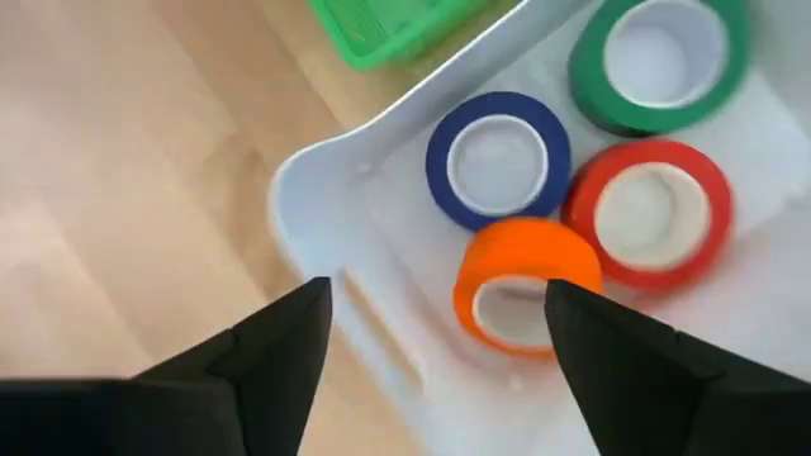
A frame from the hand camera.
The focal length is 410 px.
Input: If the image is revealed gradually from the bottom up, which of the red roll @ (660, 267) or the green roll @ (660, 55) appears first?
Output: the red roll
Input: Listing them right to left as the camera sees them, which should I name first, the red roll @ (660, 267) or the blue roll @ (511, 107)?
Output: the red roll
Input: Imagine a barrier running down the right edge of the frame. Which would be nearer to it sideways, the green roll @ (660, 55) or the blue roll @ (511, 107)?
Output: the green roll
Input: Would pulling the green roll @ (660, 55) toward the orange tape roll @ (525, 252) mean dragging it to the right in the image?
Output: no
